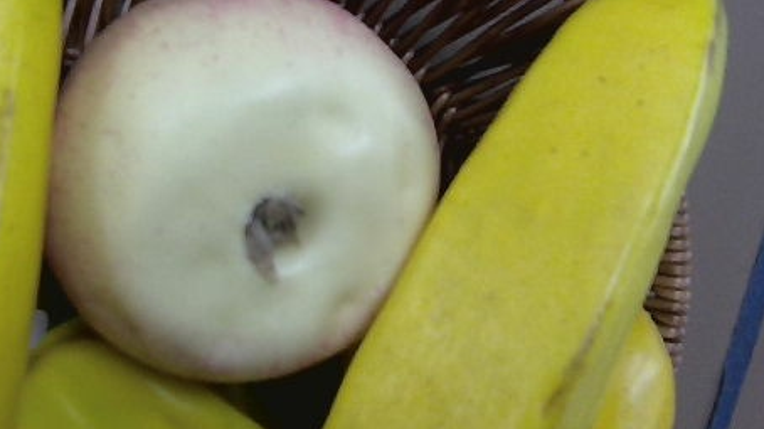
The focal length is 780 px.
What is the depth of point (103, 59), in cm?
13.6
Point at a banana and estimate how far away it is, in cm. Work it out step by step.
Pixel: (470, 396)
Edges: (436, 209), (637, 309)
Apparent size = sqrt((637 - 436)**2 + (309 - 209)**2) = 225 px
Actual size ~ 3.7 cm
Depth = focal length * actual size / apparent size = 780 * 3.7 / 225 = 12.8 cm
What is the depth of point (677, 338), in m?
0.20
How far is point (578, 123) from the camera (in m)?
0.13
